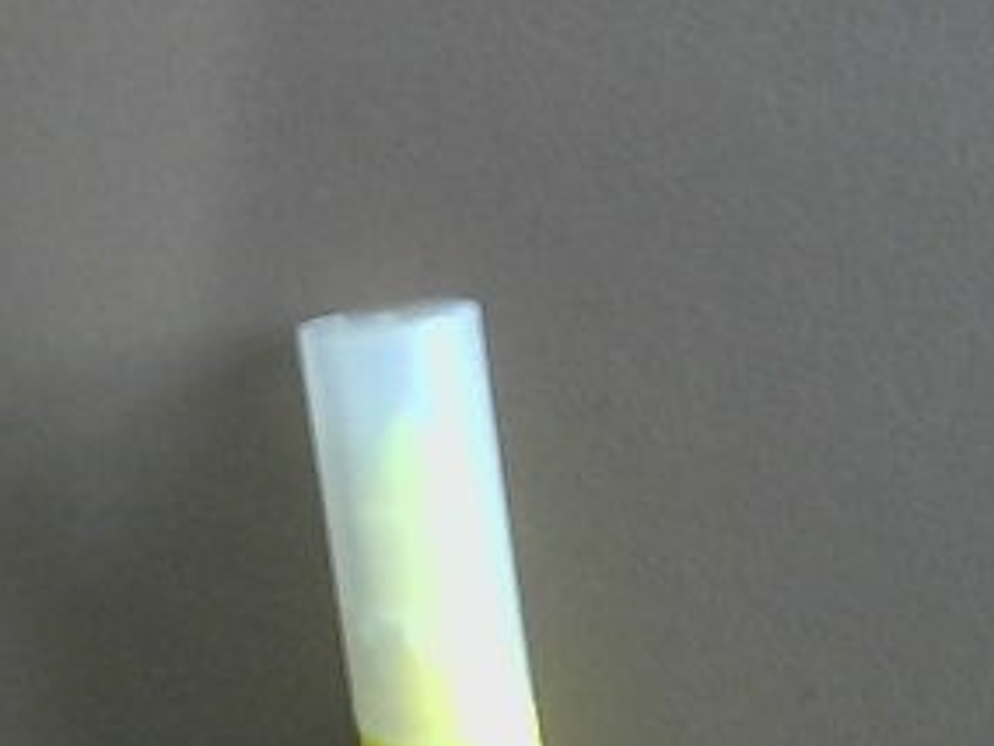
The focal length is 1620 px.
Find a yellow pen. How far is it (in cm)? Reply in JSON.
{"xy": [393, 380], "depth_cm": 13.6}
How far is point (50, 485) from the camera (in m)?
0.147
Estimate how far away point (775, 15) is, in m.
0.142
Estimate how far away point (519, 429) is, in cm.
14.5
